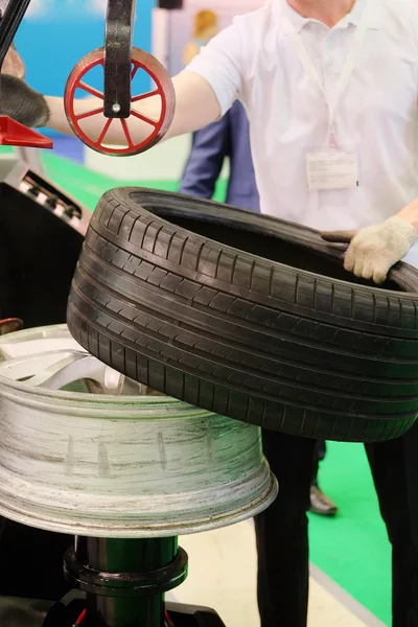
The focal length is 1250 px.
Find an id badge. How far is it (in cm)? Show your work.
Pixel: (331, 169)
Edge pixels: (306, 168), (357, 170)
Apparent size = √((357 − 306)² + (170 − 168)²) = 51 px
Real size ≈ 10.8 cm
Distance from the camera = focal length × real size ÷ apparent size = 1250 × 10.8 ÷ 51 = 264.7 cm
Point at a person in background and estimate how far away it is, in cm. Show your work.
Pixel: (246, 199)
Edge pixels: (214, 123), (324, 515)
Apparent size = √((324 − 214)² + (515 − 123)²) = 407 px
Real size ≈ 131.4 cm
Distance from the camera = focal length × real size ÷ apparent size = 1250 × 131.4 ÷ 407 = 403.6 cm
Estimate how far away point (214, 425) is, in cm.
217.6
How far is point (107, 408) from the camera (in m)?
2.11
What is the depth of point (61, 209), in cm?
286.6
